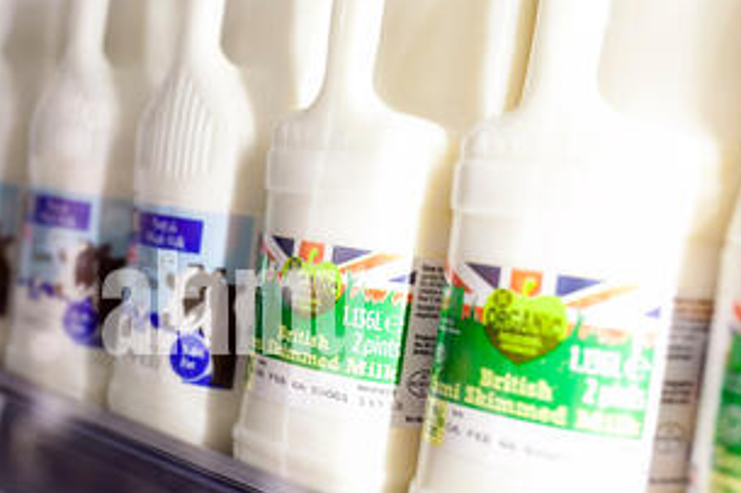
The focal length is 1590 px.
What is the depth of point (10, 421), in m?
0.732
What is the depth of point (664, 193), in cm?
53.0
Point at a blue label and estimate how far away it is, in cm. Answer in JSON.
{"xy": [200, 273], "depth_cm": 66.6}
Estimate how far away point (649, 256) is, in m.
0.530
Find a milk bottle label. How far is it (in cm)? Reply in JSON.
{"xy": [547, 370], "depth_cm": 53.3}
